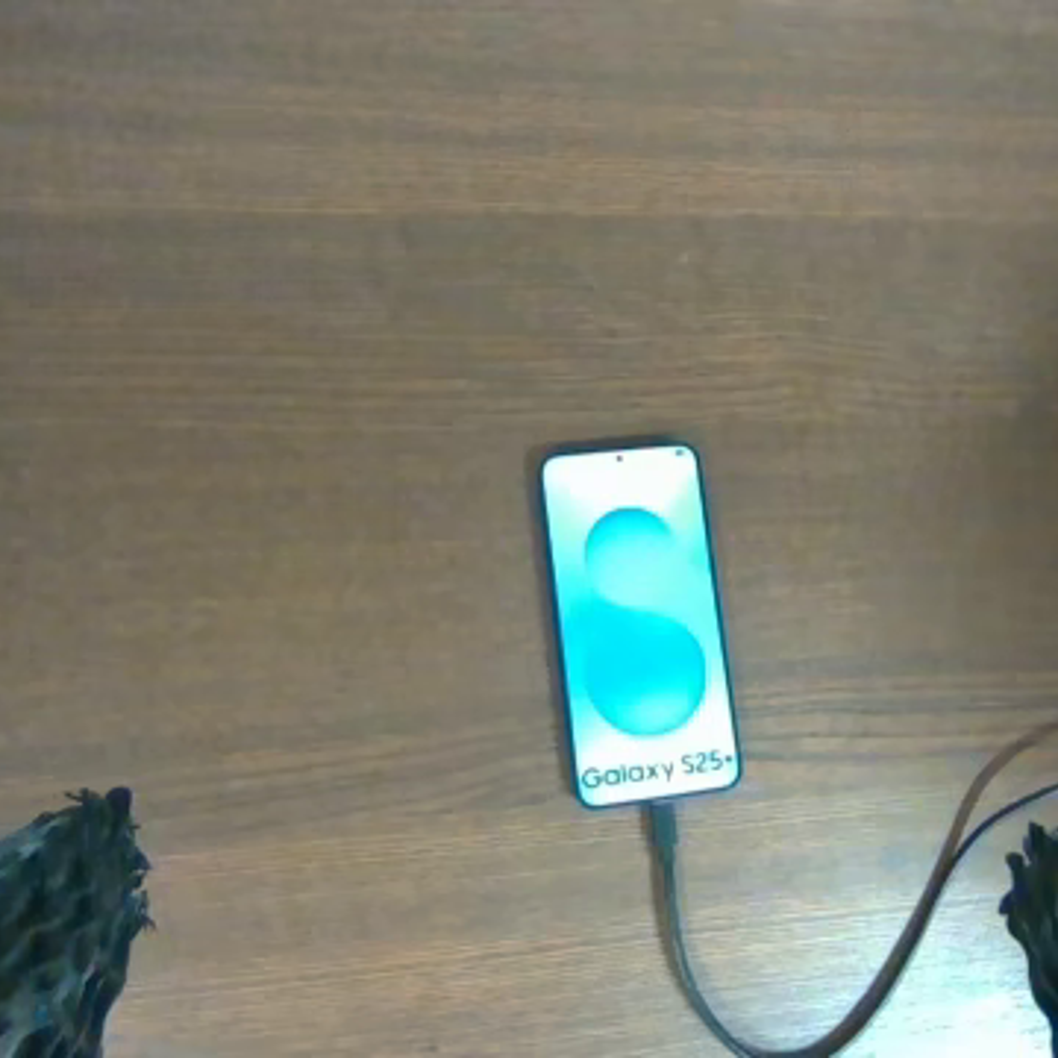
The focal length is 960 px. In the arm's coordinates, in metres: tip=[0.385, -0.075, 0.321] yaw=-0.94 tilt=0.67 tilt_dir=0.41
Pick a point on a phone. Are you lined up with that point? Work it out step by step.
Phone: at (656, 750)
Going straight down, the gripper lands at: (463, 750)
Offset right in the image ≈ 0.086 m
Offset up in the image ≈ 0.000 m
Image right, in the arm's axes = (cos(yaw), sin(yaw)) = (cos(-0.94), sin(-0.94)) = (0.590, -0.808)
Image up, in the arm's axes = (-sin(yaw), cos(yaw)) = (0.808, 0.590)
Move = offset right × image right + offset up × image up = 0.086 × (0.590, -0.808) + 0.000 × (0.808, 0.590) = (0.051, -0.069) m
Goal = tip + move = (0.385, -0.075) + (0.051, -0.069) = (0.436, -0.144) m
Distance to move = √(0.051² + (-0.069)²) = 0.086 m
Lined up (within 0.02 m)? 0.086 ≥ 0.02, so no
